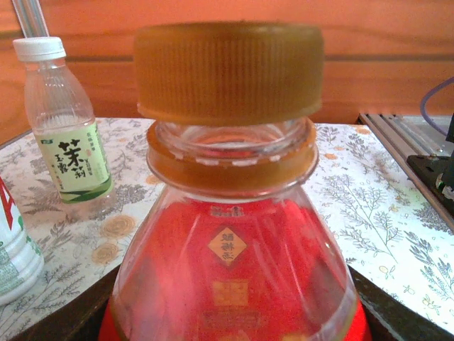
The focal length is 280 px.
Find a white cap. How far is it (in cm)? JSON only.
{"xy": [38, 49], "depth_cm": 24.8}
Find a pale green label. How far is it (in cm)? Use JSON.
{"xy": [73, 154], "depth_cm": 29.2}
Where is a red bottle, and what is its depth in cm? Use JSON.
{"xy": [232, 259], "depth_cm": 6.6}
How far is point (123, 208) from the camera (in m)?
0.36
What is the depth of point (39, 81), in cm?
26.2
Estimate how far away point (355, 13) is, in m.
0.53
